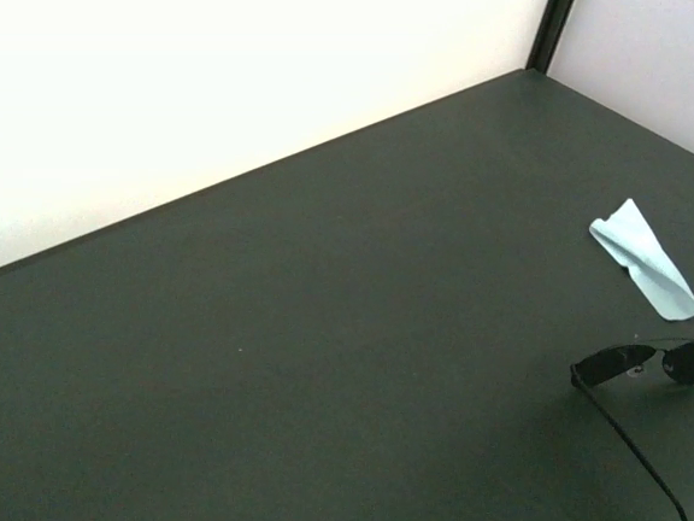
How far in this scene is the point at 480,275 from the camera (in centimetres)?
48.1

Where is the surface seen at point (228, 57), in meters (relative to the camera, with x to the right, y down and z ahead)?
(-0.104, -0.180, 0.475)

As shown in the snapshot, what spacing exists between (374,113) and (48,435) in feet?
1.57

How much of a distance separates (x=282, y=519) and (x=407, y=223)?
0.30m

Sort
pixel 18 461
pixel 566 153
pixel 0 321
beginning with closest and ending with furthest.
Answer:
pixel 18 461, pixel 0 321, pixel 566 153

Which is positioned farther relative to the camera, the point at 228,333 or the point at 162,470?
the point at 228,333

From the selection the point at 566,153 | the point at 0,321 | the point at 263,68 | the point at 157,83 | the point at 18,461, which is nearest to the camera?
the point at 18,461

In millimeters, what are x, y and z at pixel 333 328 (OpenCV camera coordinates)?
(-11, 55, 426)

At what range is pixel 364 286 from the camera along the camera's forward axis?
0.46 meters

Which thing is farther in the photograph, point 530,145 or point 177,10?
point 530,145

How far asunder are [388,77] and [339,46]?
0.10 metres

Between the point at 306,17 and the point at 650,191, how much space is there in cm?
43.7

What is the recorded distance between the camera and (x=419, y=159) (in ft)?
1.98

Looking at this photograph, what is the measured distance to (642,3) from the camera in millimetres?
694

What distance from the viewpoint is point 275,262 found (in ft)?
1.54

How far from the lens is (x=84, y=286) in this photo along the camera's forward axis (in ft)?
1.43

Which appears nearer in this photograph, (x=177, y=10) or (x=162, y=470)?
(x=162, y=470)

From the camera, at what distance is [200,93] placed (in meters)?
0.48

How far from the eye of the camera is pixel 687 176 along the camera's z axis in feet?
2.07

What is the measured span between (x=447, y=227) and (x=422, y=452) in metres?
0.24

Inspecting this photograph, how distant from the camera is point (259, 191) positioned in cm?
53.8

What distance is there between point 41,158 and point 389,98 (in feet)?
1.29

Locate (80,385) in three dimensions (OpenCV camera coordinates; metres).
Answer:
(-0.185, 0.087, 0.375)
